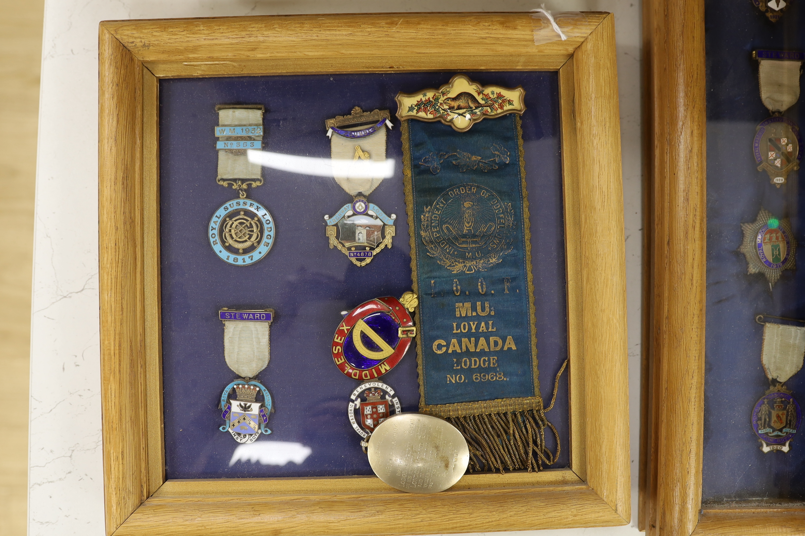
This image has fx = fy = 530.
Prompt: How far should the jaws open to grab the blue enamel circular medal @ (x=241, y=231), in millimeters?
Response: 40 mm.

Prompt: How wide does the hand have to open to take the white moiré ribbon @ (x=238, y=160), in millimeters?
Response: 26 mm.

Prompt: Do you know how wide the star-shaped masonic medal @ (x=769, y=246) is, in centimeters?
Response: 3.5 cm.

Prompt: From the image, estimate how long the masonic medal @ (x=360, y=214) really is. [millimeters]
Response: 94 mm.

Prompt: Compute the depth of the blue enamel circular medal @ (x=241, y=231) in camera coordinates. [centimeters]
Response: 31.7 cm.

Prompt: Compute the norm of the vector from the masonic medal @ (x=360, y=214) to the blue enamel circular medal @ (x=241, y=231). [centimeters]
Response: 7.1 cm.

